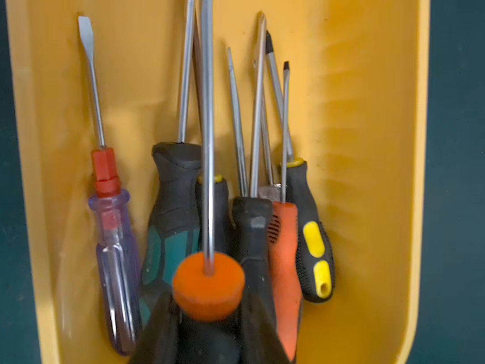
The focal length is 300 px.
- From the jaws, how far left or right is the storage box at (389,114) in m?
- right 0.083 meters
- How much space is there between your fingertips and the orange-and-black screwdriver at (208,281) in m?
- 0.022 meters
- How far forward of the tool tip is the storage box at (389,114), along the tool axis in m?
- 0.069 meters
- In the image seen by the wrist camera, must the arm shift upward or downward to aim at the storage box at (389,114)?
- up
